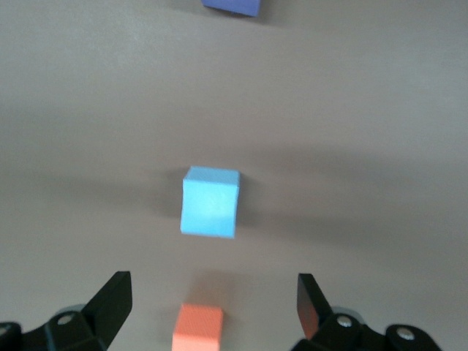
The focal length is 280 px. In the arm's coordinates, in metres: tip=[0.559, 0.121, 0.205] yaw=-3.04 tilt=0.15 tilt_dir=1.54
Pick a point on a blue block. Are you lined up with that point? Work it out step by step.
Blue block: at (210, 202)
Spot straight below the gripper: (227, 197)
Error right in the image ≈ -0.018 m
Error up in the image ≈ -0.006 m
Image right, in the arm's axes = (cos(yaw), sin(yaw)) = (cos(-3.04), sin(-3.04)) = (-0.995, -0.101)
Image up, in the arm's axes = (-sin(yaw), cos(yaw)) = (0.101, -0.995)
Move = error right × image right + error up × image up = -0.018 × (-0.995, -0.101) + (-0.006) × (0.101, -0.995) = (0.017, 0.008) m
New position = tip + move = (0.559, 0.121) + (0.017, 0.008) = (0.576, 0.129) m
Length of the move = √(0.017² + 0.008²) = 0.019 m
Lined up (within 0.02 m)? 0.019 < 0.02, so yes
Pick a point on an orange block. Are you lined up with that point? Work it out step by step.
Orange block: at (198, 330)
Spot straight below the gripper: (227, 197)
Error right in the image ≈ -0.043 m
Error up in the image ≈ -0.197 m
Image right, in the arm's axes = (cos(yaw), sin(yaw)) = (cos(-3.04), sin(-3.04)) = (-0.995, -0.101)
Image up, in the arm's axes = (-sin(yaw), cos(yaw)) = (0.101, -0.995)
Move = error right × image right + error up × image up = -0.043 × (-0.995, -0.101) + (-0.197) × (0.101, -0.995) = (0.023, 0.200) m
New position = tip + move = (0.559, 0.121) + (0.023, 0.200) = (0.582, 0.321) m
Length of the move = √(0.023² + 0.200²) = 0.201 m
Lined up (within 0.02 m)? 0.201 ≥ 0.02, so no
